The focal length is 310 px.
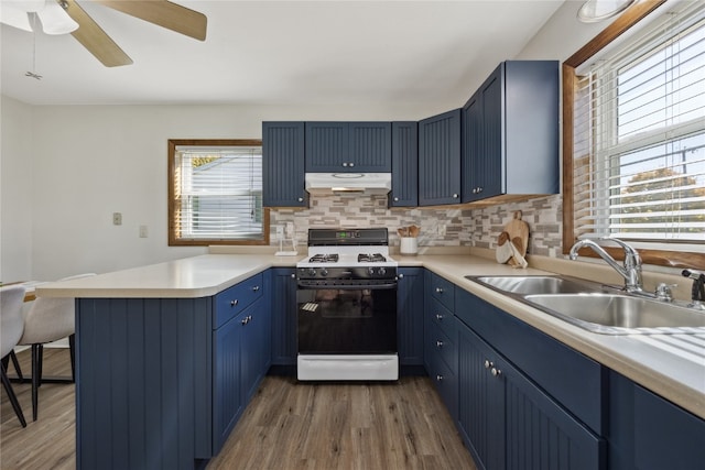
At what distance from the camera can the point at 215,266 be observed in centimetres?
211

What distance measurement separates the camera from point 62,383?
236 centimetres

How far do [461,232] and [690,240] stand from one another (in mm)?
1931

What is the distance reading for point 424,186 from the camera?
273cm

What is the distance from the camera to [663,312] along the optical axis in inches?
41.4

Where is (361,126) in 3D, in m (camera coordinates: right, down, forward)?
(0.08, -0.96, 2.75)

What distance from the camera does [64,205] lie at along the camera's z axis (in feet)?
10.3

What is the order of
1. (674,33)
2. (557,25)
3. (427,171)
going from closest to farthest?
(674,33)
(557,25)
(427,171)

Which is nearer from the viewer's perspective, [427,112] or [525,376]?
[525,376]

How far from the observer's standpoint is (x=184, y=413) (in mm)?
1406

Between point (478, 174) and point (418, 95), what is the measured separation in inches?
46.6

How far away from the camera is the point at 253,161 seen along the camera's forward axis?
3160 millimetres

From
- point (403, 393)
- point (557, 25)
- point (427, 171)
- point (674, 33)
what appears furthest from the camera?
point (427, 171)

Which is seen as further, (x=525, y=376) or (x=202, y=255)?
(x=202, y=255)

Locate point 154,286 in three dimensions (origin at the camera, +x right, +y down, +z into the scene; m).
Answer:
(-0.89, 0.23, 1.40)

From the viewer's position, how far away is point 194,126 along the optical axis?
3.12 meters

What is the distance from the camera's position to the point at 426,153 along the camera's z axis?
8.87 feet

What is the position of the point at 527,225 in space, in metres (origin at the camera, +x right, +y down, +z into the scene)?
(1.20, -0.07, 2.13)

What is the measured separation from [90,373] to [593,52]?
112 inches

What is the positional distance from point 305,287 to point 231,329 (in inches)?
29.6

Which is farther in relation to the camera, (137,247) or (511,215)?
(137,247)

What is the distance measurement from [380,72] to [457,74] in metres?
0.63

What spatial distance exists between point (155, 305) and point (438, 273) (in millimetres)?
1577
